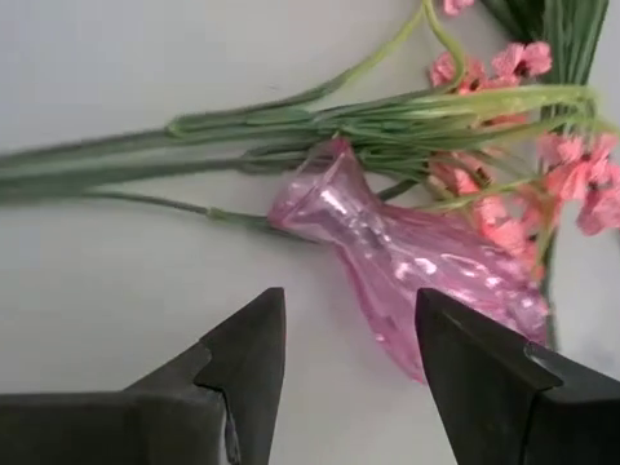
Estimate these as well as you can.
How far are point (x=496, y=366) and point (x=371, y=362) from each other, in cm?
approx 11.2 centimetres
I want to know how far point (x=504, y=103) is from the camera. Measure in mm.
I'd say 168 millimetres.
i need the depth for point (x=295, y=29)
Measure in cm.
Its depth is about 15.9 centimetres.
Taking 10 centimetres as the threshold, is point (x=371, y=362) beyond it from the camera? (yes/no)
Yes
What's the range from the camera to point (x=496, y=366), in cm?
Around 6.7 centimetres.
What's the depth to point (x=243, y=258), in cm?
Roughly 14.3 centimetres from the viewpoint.
